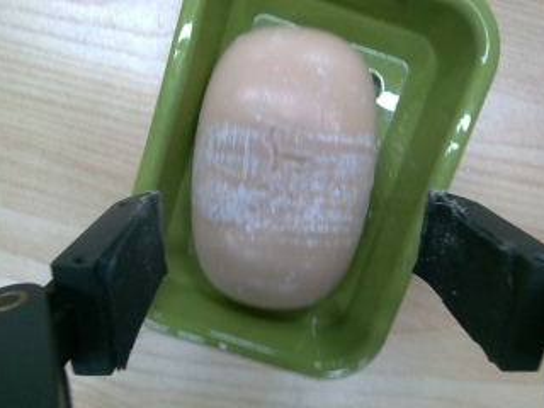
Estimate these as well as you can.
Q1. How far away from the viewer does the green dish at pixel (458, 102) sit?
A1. 11.2 centimeters.

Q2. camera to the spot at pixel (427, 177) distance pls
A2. It's roughly 11.6 centimeters from the lens.

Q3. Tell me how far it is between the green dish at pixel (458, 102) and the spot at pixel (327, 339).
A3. Around 8.8 centimeters, point to point.

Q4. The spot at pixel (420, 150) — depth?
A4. 12.3 centimeters.

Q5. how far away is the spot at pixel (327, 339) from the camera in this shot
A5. The depth is 12.8 centimeters.

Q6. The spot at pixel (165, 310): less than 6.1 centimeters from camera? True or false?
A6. False.

